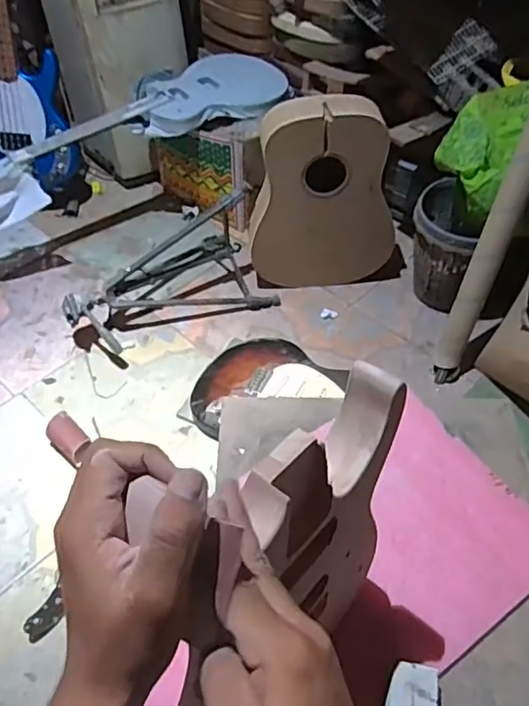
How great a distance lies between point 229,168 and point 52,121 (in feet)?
1.720

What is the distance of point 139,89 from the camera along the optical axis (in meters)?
1.616

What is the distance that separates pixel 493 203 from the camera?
1200 mm

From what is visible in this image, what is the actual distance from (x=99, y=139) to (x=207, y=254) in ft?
1.852

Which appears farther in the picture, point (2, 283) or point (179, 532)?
point (2, 283)

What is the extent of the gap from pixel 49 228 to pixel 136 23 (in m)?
0.633

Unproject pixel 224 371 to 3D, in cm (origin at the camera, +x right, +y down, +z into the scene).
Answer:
(-9.7, 4.4, 137.1)

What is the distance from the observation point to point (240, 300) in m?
1.558

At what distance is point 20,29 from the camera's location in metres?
2.108

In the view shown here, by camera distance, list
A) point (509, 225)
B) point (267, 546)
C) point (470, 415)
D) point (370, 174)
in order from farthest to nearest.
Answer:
point (370, 174) > point (509, 225) > point (470, 415) > point (267, 546)

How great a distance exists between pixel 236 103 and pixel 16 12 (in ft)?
3.593

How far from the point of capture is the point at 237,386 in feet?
4.326

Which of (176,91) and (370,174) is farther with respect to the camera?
(176,91)

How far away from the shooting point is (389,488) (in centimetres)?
75.5

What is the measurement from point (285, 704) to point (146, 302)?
4.513 feet

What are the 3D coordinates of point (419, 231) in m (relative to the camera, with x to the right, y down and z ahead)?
(0.377, -0.296, 1.375)

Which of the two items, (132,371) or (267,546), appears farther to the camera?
(132,371)

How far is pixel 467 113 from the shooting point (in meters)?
1.240

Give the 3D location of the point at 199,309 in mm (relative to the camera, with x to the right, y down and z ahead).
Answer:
(-179, -120, 1559)

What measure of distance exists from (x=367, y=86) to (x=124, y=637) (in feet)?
5.181

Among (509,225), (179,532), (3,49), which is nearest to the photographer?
(179,532)

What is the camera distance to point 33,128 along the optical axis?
1.624 meters

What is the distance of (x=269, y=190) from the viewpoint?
1.378 m
